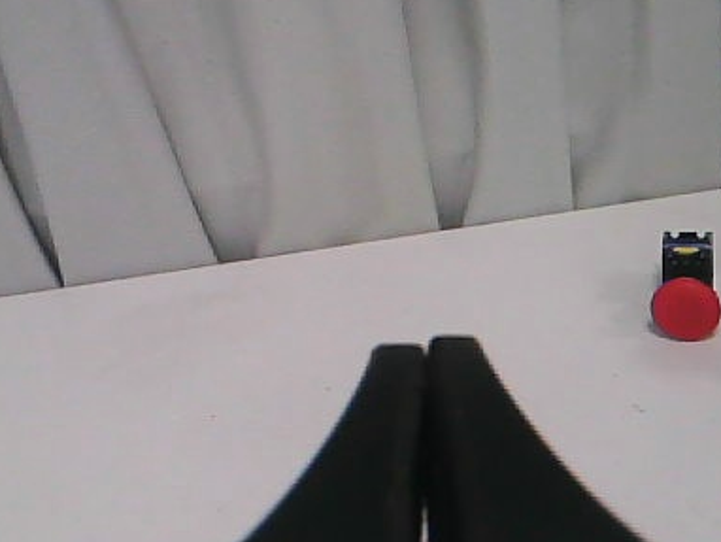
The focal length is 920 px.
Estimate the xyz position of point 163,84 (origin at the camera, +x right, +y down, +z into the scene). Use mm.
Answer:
(-132, -126, 629)

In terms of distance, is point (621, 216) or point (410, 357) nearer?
point (410, 357)

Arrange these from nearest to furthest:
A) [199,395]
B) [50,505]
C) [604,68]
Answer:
1. [50,505]
2. [199,395]
3. [604,68]

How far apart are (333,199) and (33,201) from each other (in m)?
0.208

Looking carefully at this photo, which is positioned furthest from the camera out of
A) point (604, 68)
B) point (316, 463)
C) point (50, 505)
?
point (604, 68)

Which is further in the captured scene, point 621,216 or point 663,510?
point 621,216

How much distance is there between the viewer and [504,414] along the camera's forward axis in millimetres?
98

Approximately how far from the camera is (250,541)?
0.077 meters

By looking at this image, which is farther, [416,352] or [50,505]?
[50,505]

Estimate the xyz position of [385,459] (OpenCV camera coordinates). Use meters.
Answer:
(0.003, 0.018, 0.090)

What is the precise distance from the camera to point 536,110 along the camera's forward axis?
2.098ft

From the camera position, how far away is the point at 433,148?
0.664m

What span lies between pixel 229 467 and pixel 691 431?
0.753 ft

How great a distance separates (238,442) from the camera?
502 millimetres

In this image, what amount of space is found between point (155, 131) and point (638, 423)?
1.217ft

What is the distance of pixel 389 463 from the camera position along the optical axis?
0.089 m

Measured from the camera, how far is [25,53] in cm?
60.2

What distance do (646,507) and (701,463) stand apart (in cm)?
4.0

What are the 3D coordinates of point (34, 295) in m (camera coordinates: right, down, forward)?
(-0.233, 0.016, 0.700)

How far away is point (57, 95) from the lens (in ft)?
2.026

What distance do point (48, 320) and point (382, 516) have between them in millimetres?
624

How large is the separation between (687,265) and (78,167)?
1.322 feet

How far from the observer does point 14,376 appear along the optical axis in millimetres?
601
